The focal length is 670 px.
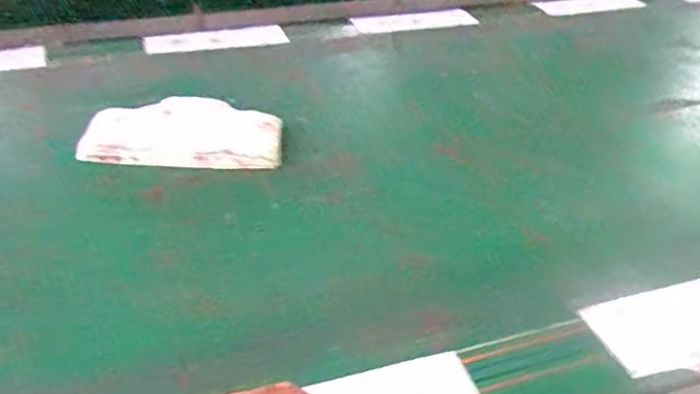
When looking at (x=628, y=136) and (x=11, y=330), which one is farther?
(x=628, y=136)

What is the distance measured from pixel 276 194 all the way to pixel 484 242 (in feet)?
1.571

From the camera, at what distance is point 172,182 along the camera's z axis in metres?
1.185

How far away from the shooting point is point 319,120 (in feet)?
4.794

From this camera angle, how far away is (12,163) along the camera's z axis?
1264 mm

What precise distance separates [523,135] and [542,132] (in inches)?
1.99

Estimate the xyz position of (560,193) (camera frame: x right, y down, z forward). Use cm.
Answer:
(46.2, -0.8, 146.6)

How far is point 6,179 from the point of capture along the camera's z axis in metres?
1.239

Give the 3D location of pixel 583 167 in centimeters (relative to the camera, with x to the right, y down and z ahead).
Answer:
(54.6, -6.9, 155.7)

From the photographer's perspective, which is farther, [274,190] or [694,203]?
[694,203]

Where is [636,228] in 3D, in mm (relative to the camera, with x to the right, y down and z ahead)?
(655, 72, 1526)

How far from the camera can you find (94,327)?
105.0 centimetres

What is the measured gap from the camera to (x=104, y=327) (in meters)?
1.048

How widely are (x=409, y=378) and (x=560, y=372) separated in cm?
19.0

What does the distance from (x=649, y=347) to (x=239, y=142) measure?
745 millimetres

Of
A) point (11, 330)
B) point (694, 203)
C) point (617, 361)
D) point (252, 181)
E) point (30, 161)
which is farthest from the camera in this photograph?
point (694, 203)

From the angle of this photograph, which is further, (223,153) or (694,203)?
(694,203)

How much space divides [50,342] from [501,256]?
0.831 m

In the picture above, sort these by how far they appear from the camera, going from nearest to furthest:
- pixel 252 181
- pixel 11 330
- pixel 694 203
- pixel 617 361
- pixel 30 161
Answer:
pixel 617 361
pixel 11 330
pixel 252 181
pixel 30 161
pixel 694 203

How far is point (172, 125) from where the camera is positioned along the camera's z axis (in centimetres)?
126.6

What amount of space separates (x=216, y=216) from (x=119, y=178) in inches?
8.73

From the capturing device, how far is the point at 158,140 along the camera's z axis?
1.210 meters

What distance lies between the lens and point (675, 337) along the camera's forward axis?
89.2cm
